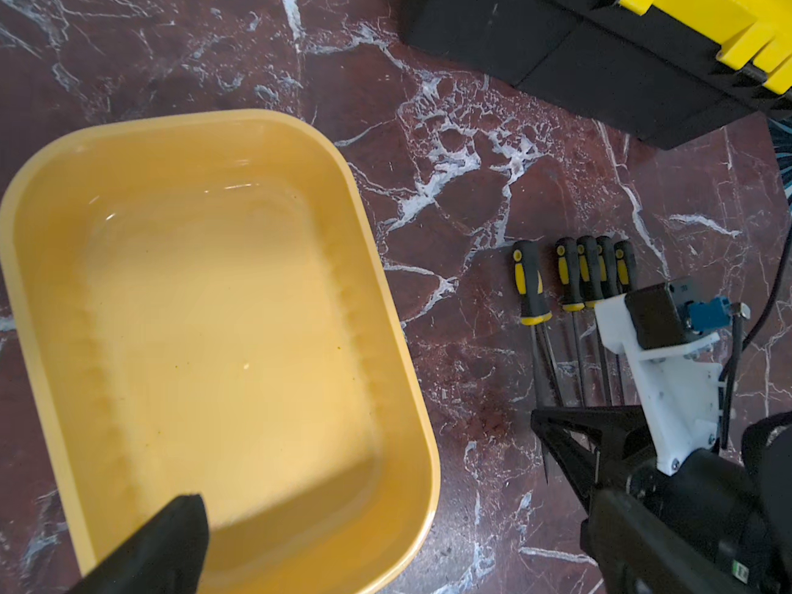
the thin grey shaft at (573, 314) left-right relation to gripper = right
end effector advance needed to reach the thin grey shaft at (573, 314) = 25.5 centimeters
